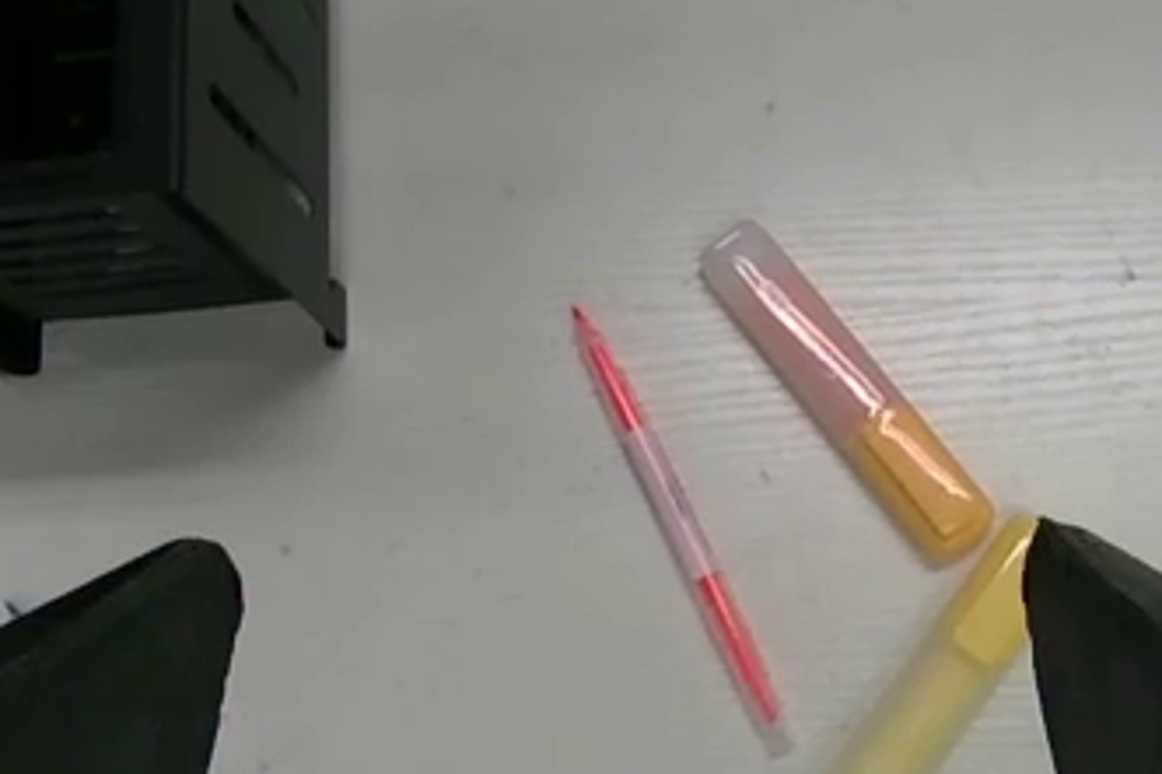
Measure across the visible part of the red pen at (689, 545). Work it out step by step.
Real size ≈ 14.4 cm
Edges: (575, 306), (783, 742)
Size in pixels = √((783 − 575)² + (742 − 306)²) = 483 px
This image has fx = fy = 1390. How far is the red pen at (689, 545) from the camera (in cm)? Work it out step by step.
Depth = focal length × real size / size in pixels = 1390 × 14.4 / 483 = 41.4 cm
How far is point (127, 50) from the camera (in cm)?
31.5
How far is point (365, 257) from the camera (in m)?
0.440
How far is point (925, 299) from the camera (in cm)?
42.7
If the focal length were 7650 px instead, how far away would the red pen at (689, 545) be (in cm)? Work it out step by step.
Depth = focal length × real size / size in pixels = 7650 × 14.4 / 483 = 228.1 cm
